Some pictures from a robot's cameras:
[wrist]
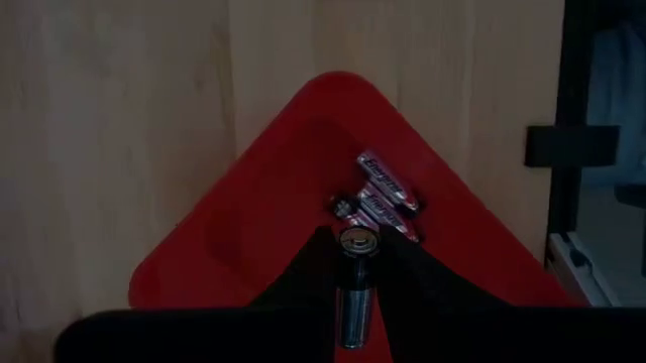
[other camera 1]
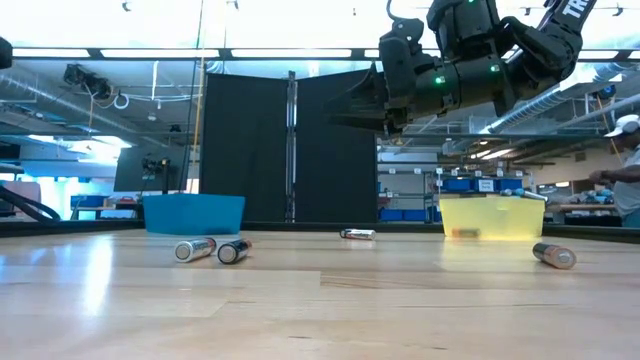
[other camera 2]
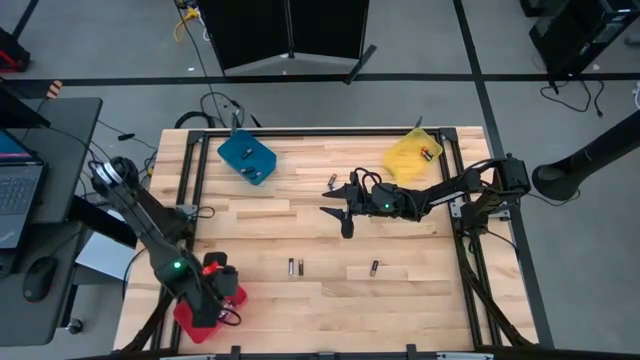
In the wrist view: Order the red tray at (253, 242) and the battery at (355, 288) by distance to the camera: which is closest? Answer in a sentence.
Out of the red tray at (253, 242) and the battery at (355, 288), closest to the camera is the battery.
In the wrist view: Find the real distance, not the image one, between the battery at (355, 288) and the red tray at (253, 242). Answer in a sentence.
A string stretched from the battery at (355, 288) to the red tray at (253, 242) would measure 11 cm.
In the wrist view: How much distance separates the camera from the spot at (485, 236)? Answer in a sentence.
The spot at (485, 236) appears at a camera distance of 20 cm.
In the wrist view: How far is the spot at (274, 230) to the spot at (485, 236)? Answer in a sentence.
Taking depth into account, the spot at (274, 230) and the spot at (485, 236) are 13 cm apart.
